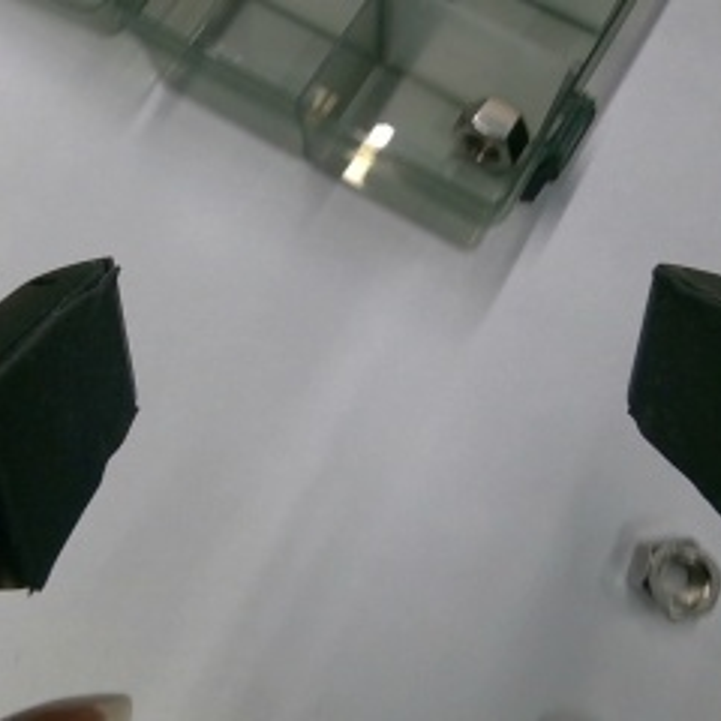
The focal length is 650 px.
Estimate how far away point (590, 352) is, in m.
0.208
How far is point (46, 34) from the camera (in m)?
0.235
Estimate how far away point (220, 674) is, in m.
0.193
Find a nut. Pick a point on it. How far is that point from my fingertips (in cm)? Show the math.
Where the fingertips would meet: pixel (374, 332), depth ≈ 10.8 cm
Nut: pixel (488, 127), depth ≈ 20.2 cm
Ahead = object depth − fingertip depth = 20.2 − 10.8 = 9.4 cm
Right of the fingertips ≈ 3.9 cm
Down from the fingertips ≈ -6.8 cm
Straight-line distance = √(ahead² + right² + down²) = √(9.4² + 3.9² + (-6.8)²) = 12.2 cm
